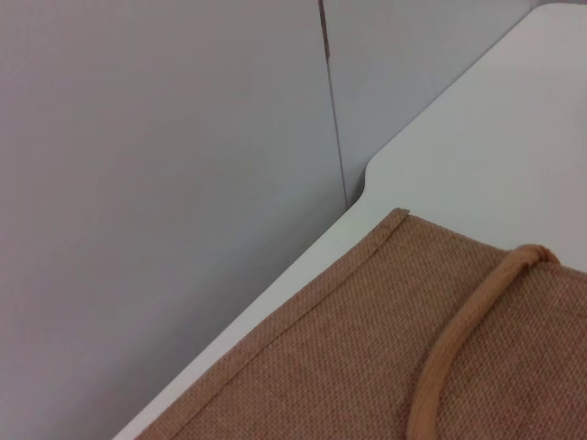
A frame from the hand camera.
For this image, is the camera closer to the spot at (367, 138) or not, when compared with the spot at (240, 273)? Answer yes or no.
no
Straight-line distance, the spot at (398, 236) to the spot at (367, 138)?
about 135 mm
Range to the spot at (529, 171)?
about 451 mm
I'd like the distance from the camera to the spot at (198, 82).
about 328 mm
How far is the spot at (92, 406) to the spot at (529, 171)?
about 366 mm
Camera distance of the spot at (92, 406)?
about 356 mm
